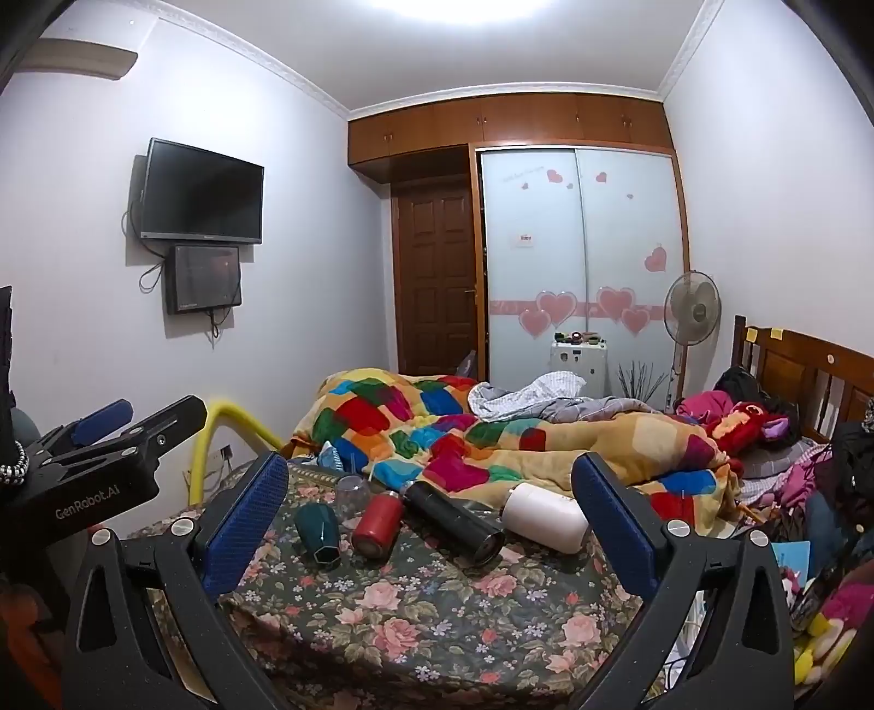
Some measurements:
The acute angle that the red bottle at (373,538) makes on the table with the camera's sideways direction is 77°.
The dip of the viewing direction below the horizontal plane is 13°.
